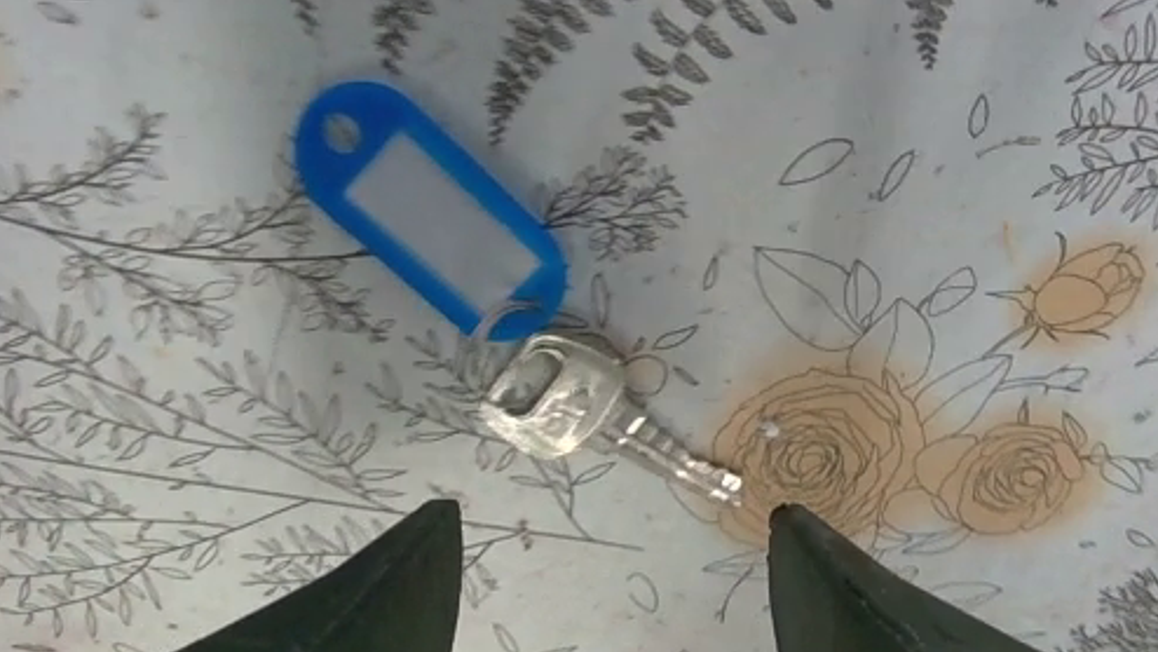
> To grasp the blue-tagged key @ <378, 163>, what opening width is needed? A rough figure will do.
approximately 22 mm
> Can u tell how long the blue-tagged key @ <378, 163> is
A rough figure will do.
approximately 49 mm
